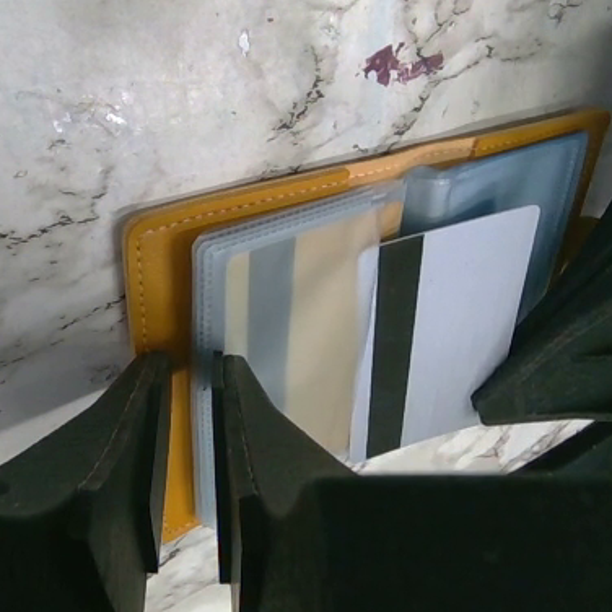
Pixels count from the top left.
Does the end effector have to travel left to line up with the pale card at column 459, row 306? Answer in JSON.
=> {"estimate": false}
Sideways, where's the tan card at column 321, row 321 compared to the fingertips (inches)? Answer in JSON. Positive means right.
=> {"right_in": 1.3}
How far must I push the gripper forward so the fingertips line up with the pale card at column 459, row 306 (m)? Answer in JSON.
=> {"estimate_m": 0.032}
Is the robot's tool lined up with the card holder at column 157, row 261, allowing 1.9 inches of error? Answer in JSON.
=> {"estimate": true}
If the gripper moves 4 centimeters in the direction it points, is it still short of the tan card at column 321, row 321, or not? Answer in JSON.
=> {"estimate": false}
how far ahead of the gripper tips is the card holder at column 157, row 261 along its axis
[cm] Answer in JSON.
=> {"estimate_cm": 1.2}
